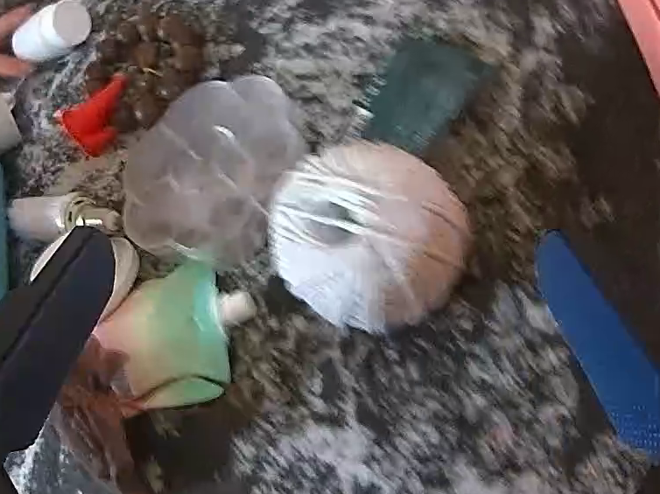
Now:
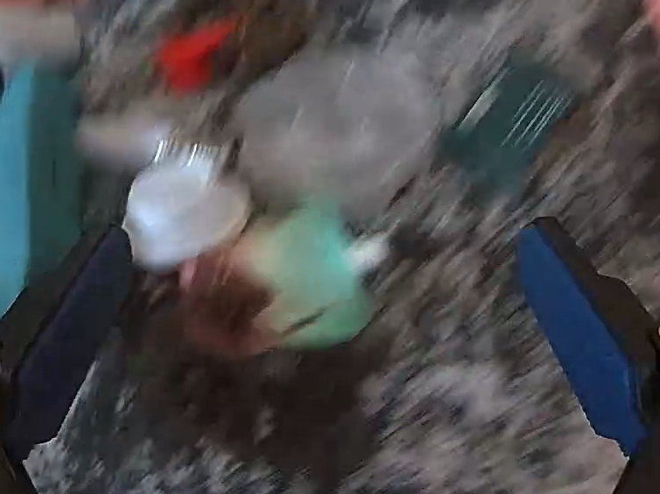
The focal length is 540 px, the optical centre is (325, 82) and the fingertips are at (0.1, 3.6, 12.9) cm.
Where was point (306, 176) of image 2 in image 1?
[186, 229]
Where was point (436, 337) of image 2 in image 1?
[302, 397]
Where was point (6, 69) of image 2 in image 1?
out of view
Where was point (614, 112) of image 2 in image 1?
[524, 91]
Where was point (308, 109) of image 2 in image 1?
[185, 154]
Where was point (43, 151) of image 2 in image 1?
out of view
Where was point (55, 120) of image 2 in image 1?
out of view
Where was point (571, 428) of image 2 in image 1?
out of view
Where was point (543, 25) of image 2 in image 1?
out of view
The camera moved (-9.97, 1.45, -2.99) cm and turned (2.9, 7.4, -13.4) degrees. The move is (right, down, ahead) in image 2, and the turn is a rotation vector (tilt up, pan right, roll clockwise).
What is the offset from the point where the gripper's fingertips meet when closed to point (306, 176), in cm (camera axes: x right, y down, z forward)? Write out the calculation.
Same point in image 1: (186, 229)
Lens distortion: small
Without the rotation = (186, 229) rotated by (-2.9, -7.4, 13.4) degrees = (70, 219)
Shift in x = 70 - 306 = -236 px
Pixels from centre = 70 - 325 = -255 px
Depth = (focal length × move right - pixels from centre × move ahead) / shift = (540 × (-9.97) - (-255) × (-2.99)) / (-236) = (-5383.8 - 762.45) / (-236) = -6146.25 / (-236) = 26.0 cm
Right of the camera = (x - centre x) × depth / focal length = (306 - 325) × 26.0 / 540 = -0.9 cm
Down from the camera = (y - centre y) × depth / focal length = (176 - 82) × 26.0 / 540 = 4.5 cm
Offset = (right, down, depth) - fingertips = (-0.9, 4.5, 26.0) - (0.1, 3.6, 12.9) = (-1.0, 0.9, 13.1) cm
Is that point where the fingertips would close? no
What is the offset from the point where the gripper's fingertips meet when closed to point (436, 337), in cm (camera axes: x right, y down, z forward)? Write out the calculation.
Same point in image 1: (302, 397)
Lens distortion: too large to triangulate
Depth by eye ≈ 18.9 cm
Right of the camera ≈ 4.3 cm
Down from the camera ≈ 9.9 cm
Offset = (right, down, depth) - fingertips = (4.3, 9.9, 18.9) - (0.1, 3.6, 12.9) = (4.2, 6.3, 6.0) cm
Is that point where the fingertips would close? no
